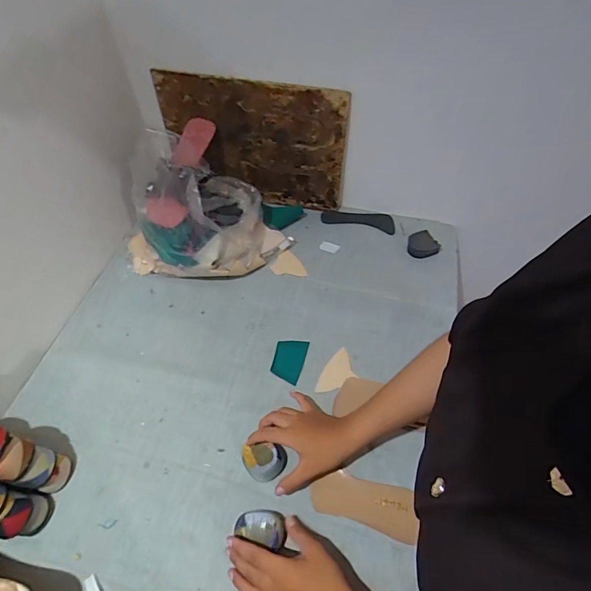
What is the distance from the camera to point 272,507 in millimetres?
542

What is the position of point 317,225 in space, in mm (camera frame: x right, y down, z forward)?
(48, -150, 843)

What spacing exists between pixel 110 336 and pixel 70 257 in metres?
0.171

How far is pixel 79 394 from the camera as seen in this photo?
0.646 meters

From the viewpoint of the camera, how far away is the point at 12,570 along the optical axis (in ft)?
1.664

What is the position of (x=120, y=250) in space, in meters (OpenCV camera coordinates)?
(-0.369, -0.094, 0.827)

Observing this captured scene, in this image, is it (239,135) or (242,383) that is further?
(239,135)

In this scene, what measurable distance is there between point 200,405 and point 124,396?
0.419 feet

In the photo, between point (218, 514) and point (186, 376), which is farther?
point (186, 376)

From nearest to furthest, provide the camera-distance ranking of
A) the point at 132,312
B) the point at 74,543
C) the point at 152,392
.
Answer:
the point at 74,543, the point at 152,392, the point at 132,312

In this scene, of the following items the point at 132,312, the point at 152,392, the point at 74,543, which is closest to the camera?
the point at 74,543

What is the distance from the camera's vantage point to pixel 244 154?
2.641 feet

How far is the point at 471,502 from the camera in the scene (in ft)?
0.841

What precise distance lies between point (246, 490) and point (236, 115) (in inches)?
25.48

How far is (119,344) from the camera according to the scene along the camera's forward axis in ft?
2.283

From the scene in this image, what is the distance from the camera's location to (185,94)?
740 mm

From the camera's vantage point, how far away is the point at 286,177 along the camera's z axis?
825 millimetres

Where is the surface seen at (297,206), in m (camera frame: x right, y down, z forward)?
(0.004, -0.198, 0.872)

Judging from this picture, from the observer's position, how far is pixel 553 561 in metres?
0.199

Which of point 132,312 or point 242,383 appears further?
point 132,312

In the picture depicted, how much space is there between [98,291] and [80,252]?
81 mm

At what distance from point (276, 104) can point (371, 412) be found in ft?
1.800

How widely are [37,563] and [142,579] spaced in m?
0.142
